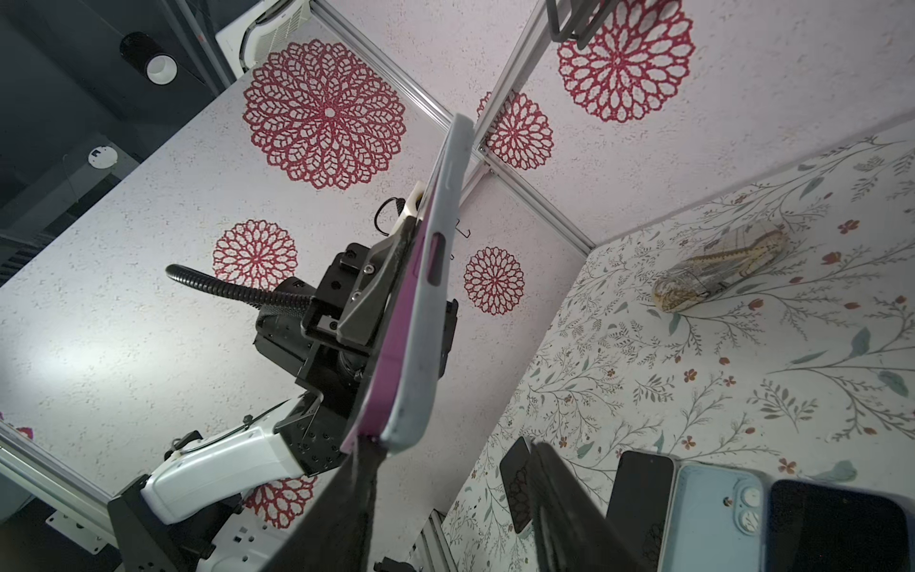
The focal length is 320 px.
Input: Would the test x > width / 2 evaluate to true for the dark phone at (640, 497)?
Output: yes
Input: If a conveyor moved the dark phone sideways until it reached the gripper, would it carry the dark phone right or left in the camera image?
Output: left
